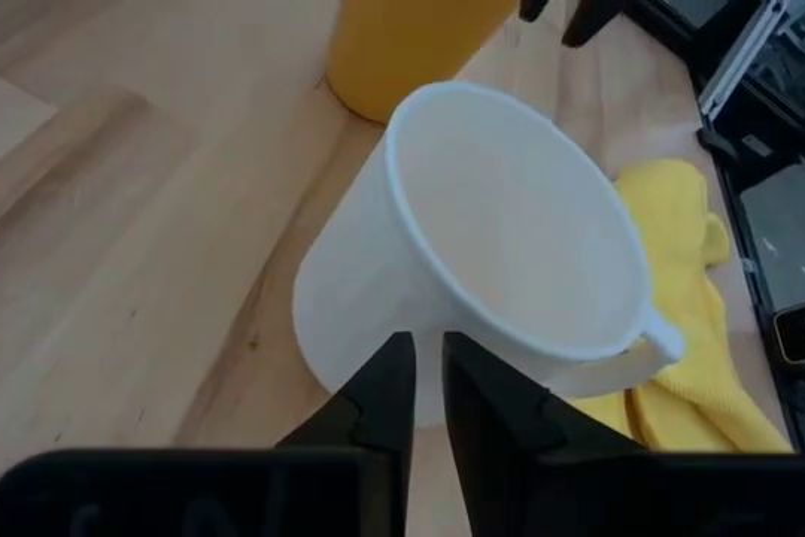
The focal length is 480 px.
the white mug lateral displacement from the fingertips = Right by 22 millimeters.
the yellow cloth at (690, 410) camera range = 245 millimeters.
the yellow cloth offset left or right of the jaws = Right by 145 millimeters.
